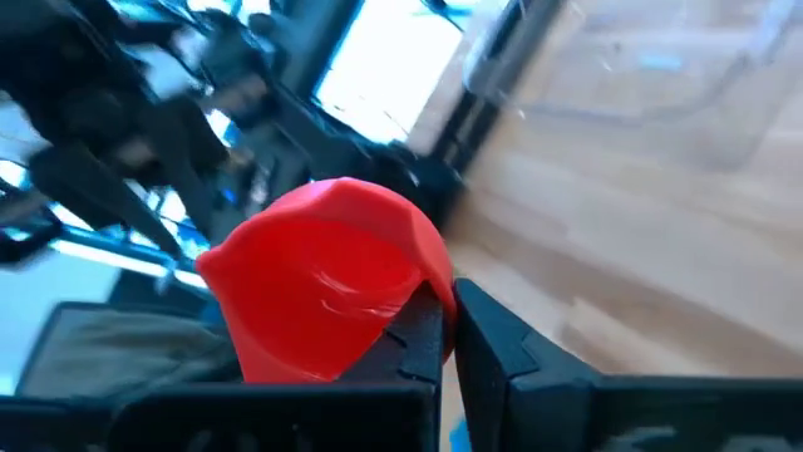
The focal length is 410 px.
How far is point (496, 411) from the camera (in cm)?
6.6
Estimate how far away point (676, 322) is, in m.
0.305
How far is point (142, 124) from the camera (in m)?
0.219
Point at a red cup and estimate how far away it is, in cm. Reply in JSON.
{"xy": [316, 270], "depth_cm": 12.5}
